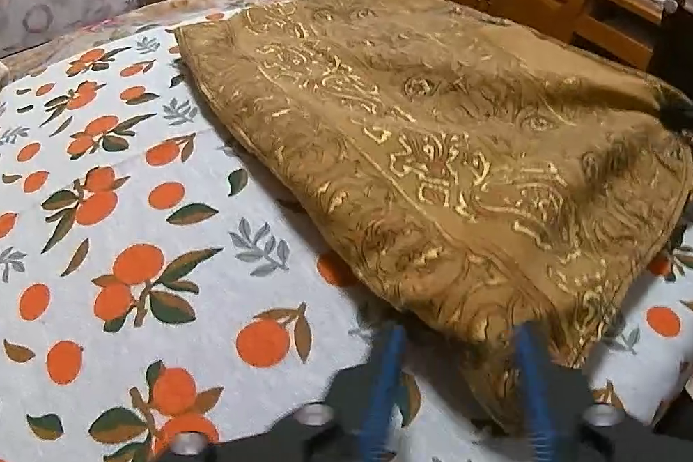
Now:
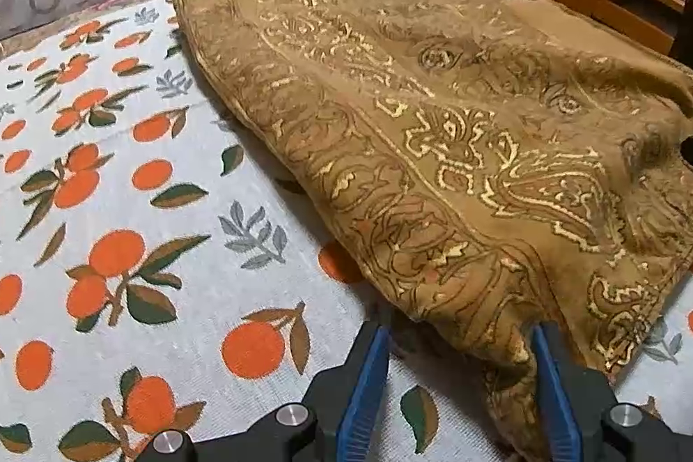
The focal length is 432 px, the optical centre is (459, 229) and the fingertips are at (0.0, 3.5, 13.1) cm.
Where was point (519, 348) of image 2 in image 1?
[479, 328]
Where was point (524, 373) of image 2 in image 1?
[487, 351]
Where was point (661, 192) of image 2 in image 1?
[620, 200]
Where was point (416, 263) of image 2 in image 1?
[399, 264]
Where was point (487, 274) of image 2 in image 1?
[457, 270]
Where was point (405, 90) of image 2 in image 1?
[390, 117]
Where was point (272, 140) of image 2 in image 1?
[275, 164]
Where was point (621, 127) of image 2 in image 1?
[584, 141]
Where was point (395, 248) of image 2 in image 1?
[382, 253]
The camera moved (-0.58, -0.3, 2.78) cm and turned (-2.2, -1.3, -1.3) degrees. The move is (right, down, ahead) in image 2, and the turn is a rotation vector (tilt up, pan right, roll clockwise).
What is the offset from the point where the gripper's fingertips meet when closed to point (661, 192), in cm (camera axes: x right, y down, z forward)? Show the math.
Same point in image 1: (620, 200)
Lens distortion: too large to triangulate
Depth ~ 20.8 cm
Right of the camera ~ 10.6 cm
Down from the camera ~ -1.9 cm
From the fingertips = (right, down, depth) - fingertips = (10.6, -1.9, 20.8) - (0.0, 3.5, 13.1) = (10.6, -5.4, 7.7) cm
Between the fingers? no
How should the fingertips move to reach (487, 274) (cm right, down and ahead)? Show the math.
Same point in image 1: (457, 270)
Lens distortion: small
Corrected for the turn = (457, 270) rotated by (2.2, 1.3, 1.3) degrees = (466, 253)
Disparity in x = 466 - 487 = -21 px
Pixels from centre = 466 - 459 = 7 px
Depth = (focal length * move right - pixels from centre * move ahead) / disparity = (432 * (-0.58) - 7 * 2.78) / (-21) = (-250.56 - 19.46) / (-21) = -270.02 / (-21) = 12.9 cm
Right of the camera = (x - centre x) * depth / focal length = (487 - 459) * 12.9 / 432 = 0.8 cm
Down from the camera = (y - centre y) * depth / focal length = (274 - 229) * 12.9 / 432 = 1.3 cm
From the fingertips = (right, down, depth) - fingertips = (0.8, 1.3, 12.9) - (0.0, 3.5, 13.1) = (0.8, -2.2, -0.2) cm
Between the fingers? no
